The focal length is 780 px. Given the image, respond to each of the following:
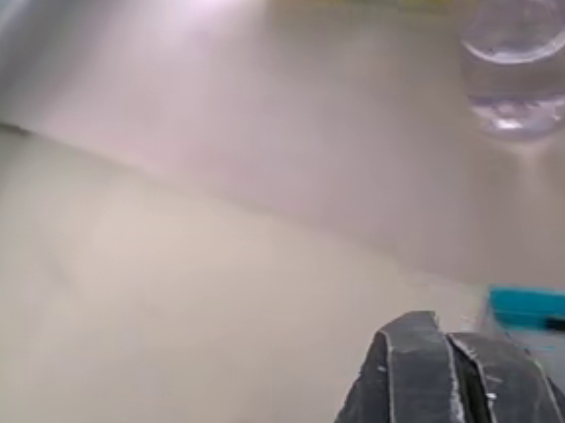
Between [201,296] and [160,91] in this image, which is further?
[160,91]

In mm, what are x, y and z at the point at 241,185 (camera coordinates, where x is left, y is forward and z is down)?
(22, 445, -13)

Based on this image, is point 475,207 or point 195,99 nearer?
point 475,207

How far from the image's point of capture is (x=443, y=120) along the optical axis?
437mm

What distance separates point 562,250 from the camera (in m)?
0.35

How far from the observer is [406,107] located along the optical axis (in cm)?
45.3

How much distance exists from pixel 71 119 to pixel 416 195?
0.24 meters

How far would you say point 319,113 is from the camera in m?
0.47

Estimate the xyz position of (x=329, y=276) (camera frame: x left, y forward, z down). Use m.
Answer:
(-0.024, 0.383, 0.032)

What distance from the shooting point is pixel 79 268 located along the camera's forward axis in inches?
16.99

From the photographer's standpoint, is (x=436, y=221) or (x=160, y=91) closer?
(x=436, y=221)

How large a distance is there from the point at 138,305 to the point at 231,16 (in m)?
0.24

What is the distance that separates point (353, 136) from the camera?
0.45 meters

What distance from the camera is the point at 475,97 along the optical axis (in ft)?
1.35

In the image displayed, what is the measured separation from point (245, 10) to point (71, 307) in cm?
25.2

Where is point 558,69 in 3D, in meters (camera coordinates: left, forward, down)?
(-0.138, 0.388, -0.072)

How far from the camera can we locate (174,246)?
0.43 metres

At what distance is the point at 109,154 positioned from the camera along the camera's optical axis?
49.1 centimetres

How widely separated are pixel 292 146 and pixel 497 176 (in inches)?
4.76

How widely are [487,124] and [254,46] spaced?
0.599 feet

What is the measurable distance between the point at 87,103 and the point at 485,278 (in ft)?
0.97
